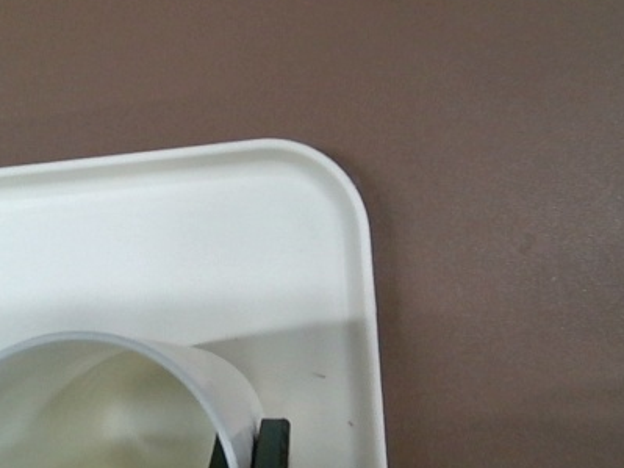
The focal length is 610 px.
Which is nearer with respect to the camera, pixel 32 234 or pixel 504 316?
pixel 504 316

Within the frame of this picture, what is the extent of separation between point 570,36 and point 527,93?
0.077 feet

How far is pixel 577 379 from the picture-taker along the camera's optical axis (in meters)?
0.19

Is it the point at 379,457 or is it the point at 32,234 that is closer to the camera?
the point at 379,457

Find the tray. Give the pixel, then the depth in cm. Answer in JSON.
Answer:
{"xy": [99, 243], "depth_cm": 21.4}

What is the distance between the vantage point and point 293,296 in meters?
0.20

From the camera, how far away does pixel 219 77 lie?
21.6 centimetres

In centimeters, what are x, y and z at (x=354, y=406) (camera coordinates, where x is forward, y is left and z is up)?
(19.7, -1.4, -5.6)

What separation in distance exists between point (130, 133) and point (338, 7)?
0.287 ft

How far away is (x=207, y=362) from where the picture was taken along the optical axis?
173 millimetres

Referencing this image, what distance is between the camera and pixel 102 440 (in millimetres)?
196

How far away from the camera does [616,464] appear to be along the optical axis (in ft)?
0.62

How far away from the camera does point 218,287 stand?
207 mm

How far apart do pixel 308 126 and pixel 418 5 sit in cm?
5.6

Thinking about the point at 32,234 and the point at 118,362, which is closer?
the point at 118,362

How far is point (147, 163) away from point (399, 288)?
0.315 feet

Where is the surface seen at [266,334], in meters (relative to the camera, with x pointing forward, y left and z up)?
(0.203, 0.015, -0.034)

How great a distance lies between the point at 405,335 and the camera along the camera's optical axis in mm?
201

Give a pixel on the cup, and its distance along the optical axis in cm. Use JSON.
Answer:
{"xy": [55, 460], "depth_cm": 17.6}
